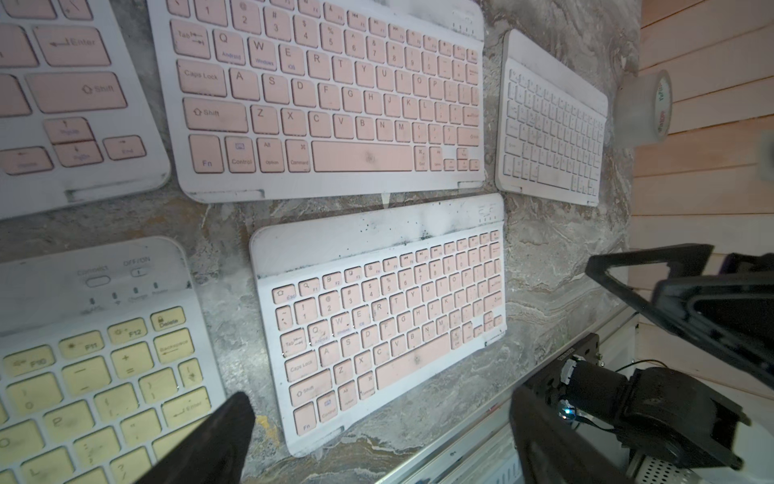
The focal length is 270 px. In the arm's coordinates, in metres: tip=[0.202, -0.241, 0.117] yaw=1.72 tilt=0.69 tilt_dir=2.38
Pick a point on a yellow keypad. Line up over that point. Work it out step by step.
Yellow keypad: at (68, 422)
Spot straight below the gripper: (298, 320)
Offset right in the image ≈ -0.106 m
Offset up in the image ≈ -0.027 m
Image right, in the arm's axes = (cos(yaw), sin(yaw)) = (cos(1.72), sin(1.72)) = (-0.149, 0.989)
Image up, in the arm's axes = (-sin(yaw), cos(yaw)) = (-0.989, -0.149)
Move = offset right * image right + offset up * image up = -0.106 * (-0.149, 0.989) + (-0.027) * (-0.989, -0.149) = (0.042, -0.101) m
Goal = tip + move = (0.202, -0.241) + (0.042, -0.101) = (0.244, -0.342) m
Length of the move = sqrt(0.042^2 + (-0.101)^2) = 0.109 m
Already lined up (within 0.02 m)? 0.109 >= 0.02, so no
